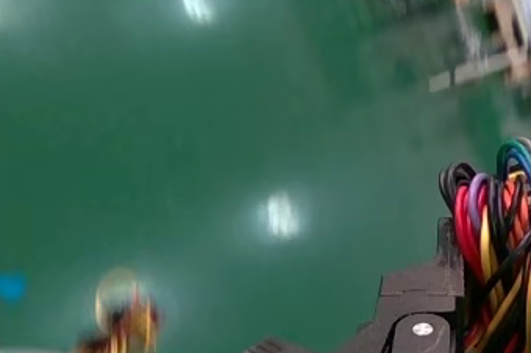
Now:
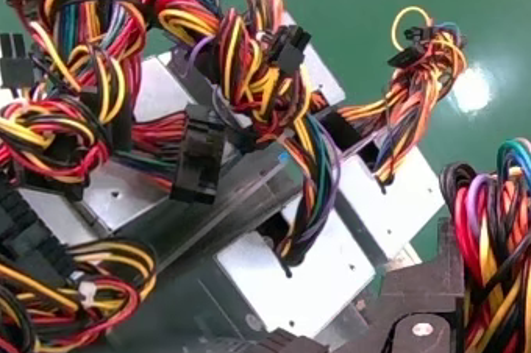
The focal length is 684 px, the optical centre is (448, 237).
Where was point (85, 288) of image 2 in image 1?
out of view
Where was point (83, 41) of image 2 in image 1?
out of view
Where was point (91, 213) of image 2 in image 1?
out of view
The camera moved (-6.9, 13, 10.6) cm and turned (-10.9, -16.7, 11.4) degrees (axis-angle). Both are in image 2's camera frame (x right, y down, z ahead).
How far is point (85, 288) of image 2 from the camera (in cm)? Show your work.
In image 1: out of view, so can't triangulate
Depth ~ 26.3 cm
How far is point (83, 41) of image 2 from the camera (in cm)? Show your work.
In image 1: out of view, so can't triangulate
Depth ~ 27.6 cm
